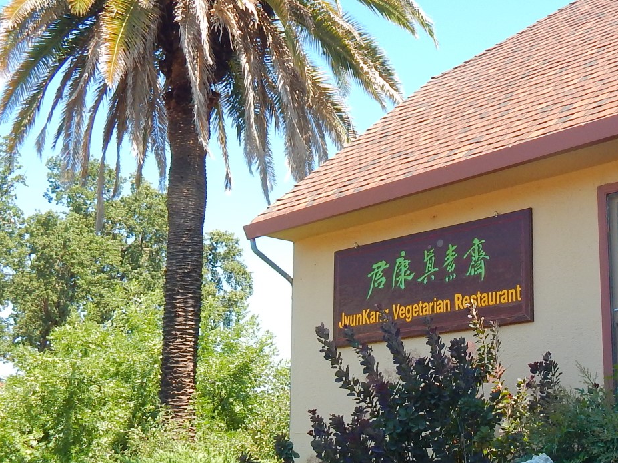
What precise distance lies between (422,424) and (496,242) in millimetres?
3129

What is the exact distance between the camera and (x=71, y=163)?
51.7ft

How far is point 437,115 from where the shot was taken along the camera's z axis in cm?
1106

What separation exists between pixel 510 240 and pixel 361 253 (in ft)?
6.22

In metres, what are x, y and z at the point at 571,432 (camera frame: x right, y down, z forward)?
(1.47, 1.12, 5.46)

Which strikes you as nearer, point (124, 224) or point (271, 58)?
point (271, 58)

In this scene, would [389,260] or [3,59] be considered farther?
[3,59]

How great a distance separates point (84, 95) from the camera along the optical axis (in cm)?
1498

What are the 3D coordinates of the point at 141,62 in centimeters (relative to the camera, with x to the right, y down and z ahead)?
(-213, -215, 1382)

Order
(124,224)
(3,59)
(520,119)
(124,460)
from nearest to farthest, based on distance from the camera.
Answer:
(520,119) < (124,460) < (3,59) < (124,224)

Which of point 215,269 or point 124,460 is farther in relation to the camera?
point 215,269

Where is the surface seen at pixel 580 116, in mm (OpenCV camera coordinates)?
(2239, -950, 8247)

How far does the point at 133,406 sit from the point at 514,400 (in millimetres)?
12604

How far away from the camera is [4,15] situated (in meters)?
14.2

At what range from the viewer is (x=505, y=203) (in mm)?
9213

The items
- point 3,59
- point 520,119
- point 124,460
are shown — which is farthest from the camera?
point 3,59

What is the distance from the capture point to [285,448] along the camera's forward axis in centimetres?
695

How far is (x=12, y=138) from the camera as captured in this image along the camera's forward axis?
51.4 ft

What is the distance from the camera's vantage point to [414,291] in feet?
31.9

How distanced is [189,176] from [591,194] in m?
7.62

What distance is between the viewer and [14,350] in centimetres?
2103

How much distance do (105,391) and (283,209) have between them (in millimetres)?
8968

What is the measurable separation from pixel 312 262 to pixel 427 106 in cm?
232
